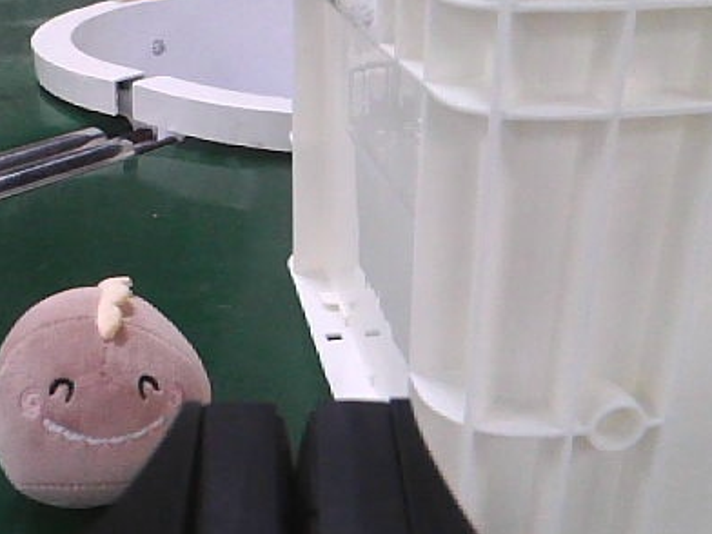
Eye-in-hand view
(1) The dusty pink-brown round plush toy at [95, 402] closer than 130 millimeters to the lens? True or false?
Solution: false
(2) Need depth of pixel [420, 88] from the camera. Use mm. Roughly is fine. Digits only.
Solution: 245
(3) How far into the scene is pixel [602, 322], counting from the camera? Use mm. Roughly is fine. Digits only.
Solution: 239
(4) How far off is pixel [197, 293] from whoever took this picture? Use mm. Roughly is fine. Digits only.
Solution: 493
(5) So how far away from us is pixel [128, 79] in this picture? Use mm. Roughly is fine. Digits only.
Solution: 750
